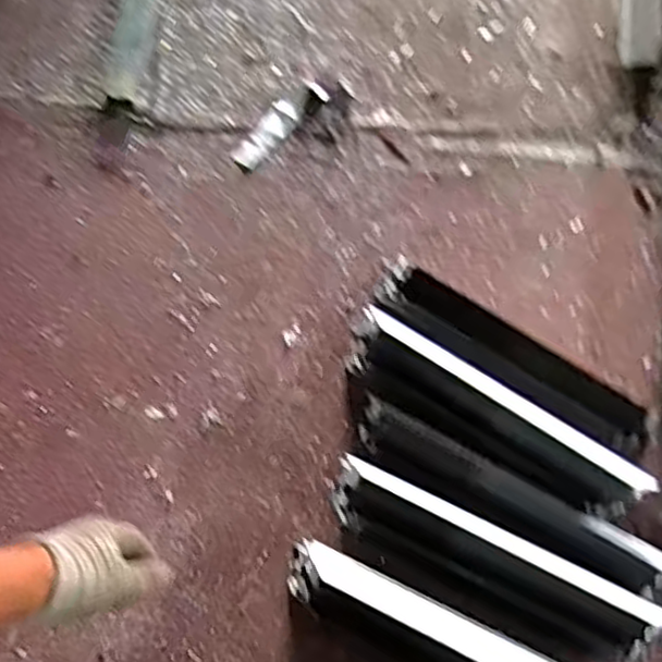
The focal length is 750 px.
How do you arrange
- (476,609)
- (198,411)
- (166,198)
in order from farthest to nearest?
1. (166,198)
2. (198,411)
3. (476,609)

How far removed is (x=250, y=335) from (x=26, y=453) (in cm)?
49.3

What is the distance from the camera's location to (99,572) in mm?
508

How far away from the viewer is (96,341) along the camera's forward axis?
57.72 inches

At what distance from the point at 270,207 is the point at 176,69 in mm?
399

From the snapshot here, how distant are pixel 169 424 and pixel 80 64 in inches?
33.97

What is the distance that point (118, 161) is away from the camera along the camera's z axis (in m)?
1.65

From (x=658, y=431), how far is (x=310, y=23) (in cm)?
115.3

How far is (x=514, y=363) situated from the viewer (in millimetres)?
1554

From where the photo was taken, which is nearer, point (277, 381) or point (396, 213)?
point (277, 381)

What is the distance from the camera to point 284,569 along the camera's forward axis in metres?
1.31

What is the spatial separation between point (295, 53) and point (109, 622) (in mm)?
1282

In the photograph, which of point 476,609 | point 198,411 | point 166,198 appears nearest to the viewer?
point 476,609

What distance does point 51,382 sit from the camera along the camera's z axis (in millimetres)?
1433

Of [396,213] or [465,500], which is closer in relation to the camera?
[465,500]

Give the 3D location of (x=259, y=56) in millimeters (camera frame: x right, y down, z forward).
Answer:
(-170, -589, 1791)

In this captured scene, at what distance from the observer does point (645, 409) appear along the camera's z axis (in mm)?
1473

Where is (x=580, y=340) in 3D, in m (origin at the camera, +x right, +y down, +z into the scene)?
(0.476, 0.032, 1.550)

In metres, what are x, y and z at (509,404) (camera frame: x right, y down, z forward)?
(0.314, 0.142, 1.402)

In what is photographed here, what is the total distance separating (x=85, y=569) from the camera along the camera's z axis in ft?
1.64

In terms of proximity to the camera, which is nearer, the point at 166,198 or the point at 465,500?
the point at 465,500

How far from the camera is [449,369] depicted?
55.96 inches

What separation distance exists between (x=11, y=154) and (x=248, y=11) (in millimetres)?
631
